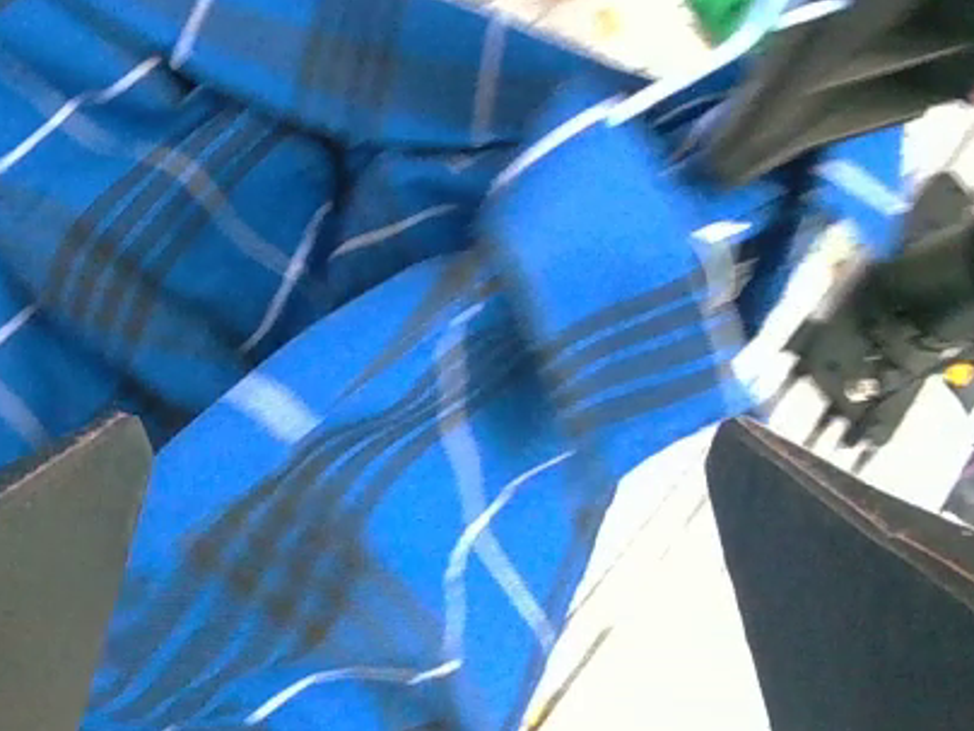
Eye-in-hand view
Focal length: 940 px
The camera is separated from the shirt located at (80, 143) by 0.359m.
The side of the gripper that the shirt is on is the left.
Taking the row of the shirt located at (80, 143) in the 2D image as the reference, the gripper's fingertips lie below it.
